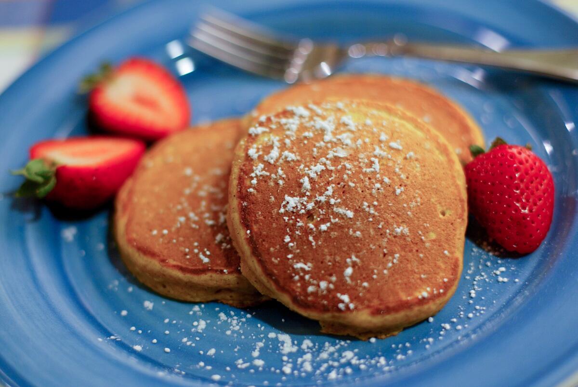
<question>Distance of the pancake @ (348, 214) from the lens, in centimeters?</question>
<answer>24.8 centimeters</answer>
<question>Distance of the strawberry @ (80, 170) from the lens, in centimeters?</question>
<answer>28.4 centimeters</answer>
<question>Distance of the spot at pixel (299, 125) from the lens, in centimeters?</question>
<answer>26.9 centimeters</answer>
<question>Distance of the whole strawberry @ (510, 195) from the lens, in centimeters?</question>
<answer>25.3 centimeters</answer>
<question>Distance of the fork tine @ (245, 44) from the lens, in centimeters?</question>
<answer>34.9 centimeters</answer>
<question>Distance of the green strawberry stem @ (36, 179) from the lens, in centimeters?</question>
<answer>27.9 centimeters</answer>
